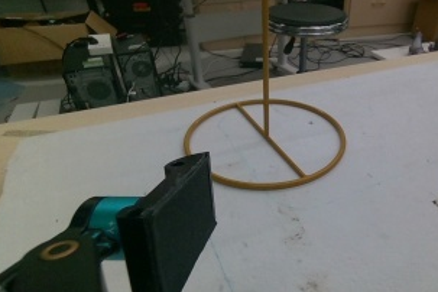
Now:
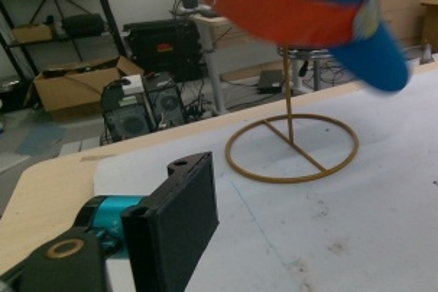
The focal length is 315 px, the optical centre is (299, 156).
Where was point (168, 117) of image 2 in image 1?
[139, 85]
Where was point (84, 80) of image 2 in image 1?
[46, 33]
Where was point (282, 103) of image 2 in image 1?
[260, 84]
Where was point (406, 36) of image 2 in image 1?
[398, 22]
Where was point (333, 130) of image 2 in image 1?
[317, 124]
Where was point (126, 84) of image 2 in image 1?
[93, 43]
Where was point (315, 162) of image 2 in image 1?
[293, 164]
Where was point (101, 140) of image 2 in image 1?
[63, 104]
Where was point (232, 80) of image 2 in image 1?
[213, 50]
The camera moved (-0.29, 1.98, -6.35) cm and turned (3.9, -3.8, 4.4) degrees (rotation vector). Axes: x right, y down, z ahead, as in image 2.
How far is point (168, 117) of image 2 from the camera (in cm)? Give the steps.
Match in image 1: (139, 85)
Lens distortion: small
Without the rotation = (139, 85) rotated by (-3.9, 3.8, -4.4) degrees = (162, 120)
Shift in x = 162 − 168 = -6 px, too small to triangulate
Estimated depth ≈ 165.3 cm
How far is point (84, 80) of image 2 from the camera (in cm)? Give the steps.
Match in image 1: (46, 33)
Lens distortion: small
Without the rotation = (46, 33) rotated by (-3.9, 3.8, -4.4) degrees = (76, 80)
Shift in x = 76 − 84 = -8 px, too small to triangulate
Estimated depth ≈ 212.8 cm
